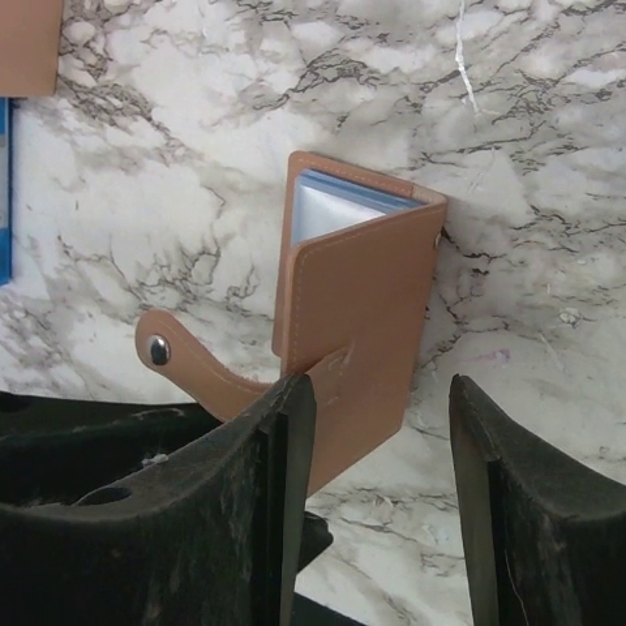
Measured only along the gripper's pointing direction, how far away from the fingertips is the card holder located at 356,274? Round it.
5 centimetres
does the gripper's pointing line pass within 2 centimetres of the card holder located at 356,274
yep
